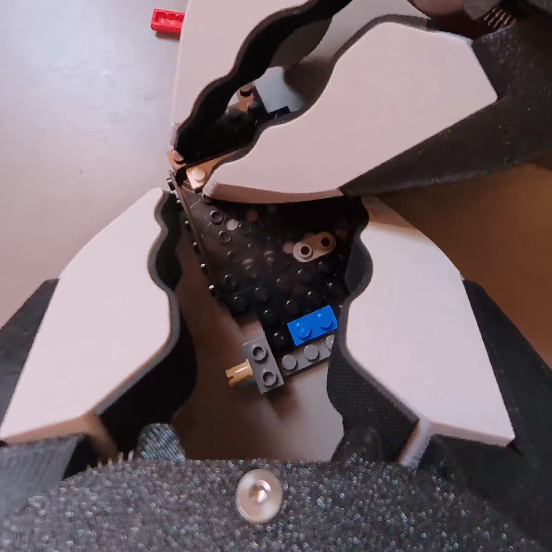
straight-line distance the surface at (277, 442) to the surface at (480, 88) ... 11.9cm
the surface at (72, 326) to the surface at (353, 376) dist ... 5.5cm
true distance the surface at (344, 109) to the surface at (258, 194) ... 3.8cm
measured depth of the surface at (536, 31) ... 6.5cm
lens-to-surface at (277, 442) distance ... 13.8cm
